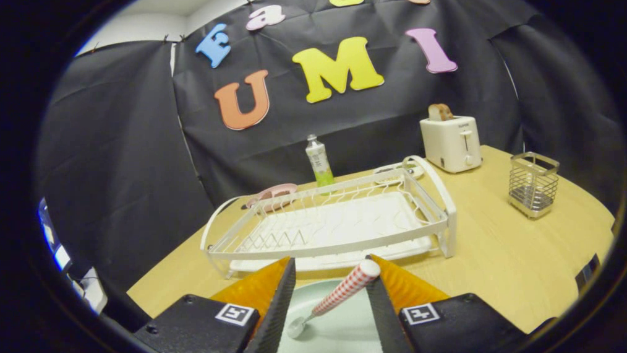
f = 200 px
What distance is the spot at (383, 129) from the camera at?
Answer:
75.9cm
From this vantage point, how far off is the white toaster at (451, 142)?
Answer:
43.3cm
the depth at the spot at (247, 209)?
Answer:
71.7cm
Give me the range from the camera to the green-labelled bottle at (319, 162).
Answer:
60.6cm
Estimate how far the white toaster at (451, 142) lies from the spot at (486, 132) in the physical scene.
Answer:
45.2cm
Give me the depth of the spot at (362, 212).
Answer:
42.8cm
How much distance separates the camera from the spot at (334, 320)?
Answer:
18.5cm
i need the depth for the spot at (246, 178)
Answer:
96.5cm
